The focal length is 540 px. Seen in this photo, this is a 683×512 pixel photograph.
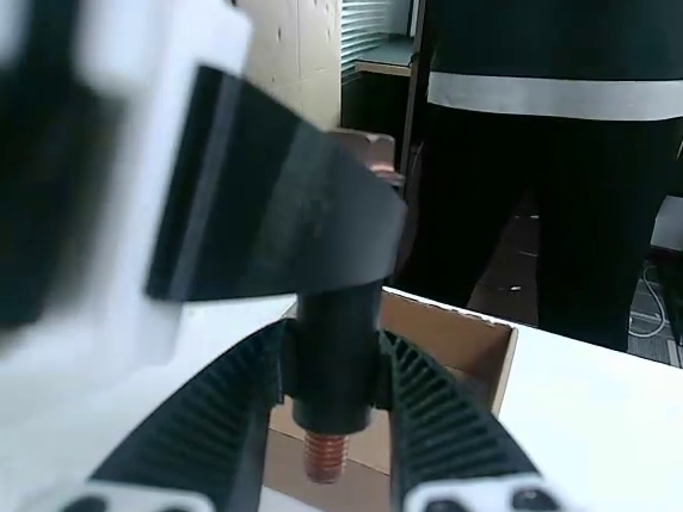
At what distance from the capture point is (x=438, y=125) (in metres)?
0.824

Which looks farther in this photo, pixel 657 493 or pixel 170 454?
pixel 657 493

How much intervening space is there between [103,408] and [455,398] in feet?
1.085

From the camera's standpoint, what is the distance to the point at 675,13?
0.614 meters

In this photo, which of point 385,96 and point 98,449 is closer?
point 98,449

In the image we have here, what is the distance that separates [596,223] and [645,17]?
288mm

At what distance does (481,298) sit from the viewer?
1228 millimetres

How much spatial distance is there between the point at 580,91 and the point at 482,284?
0.607 m

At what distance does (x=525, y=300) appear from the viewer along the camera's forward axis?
117.5cm

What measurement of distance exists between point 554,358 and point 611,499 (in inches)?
5.08

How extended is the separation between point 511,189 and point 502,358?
51.5 cm

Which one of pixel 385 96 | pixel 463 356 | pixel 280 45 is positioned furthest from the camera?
pixel 385 96

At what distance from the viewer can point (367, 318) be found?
0.132m

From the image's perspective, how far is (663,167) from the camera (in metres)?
0.744

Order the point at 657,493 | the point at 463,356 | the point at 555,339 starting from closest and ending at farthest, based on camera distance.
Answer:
1. the point at 657,493
2. the point at 463,356
3. the point at 555,339

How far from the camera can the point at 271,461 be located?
0.302 meters

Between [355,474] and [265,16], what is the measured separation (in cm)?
95.0

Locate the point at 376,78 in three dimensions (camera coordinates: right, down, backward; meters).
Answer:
(0.103, -0.518, -1.568)

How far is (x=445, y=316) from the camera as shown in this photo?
38.7 cm

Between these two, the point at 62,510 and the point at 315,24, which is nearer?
the point at 62,510

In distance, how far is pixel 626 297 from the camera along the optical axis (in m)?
0.859

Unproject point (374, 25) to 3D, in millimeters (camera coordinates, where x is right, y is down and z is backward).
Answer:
(93, -652, -1525)

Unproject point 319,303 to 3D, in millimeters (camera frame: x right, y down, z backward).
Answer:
(-5, 11, -128)
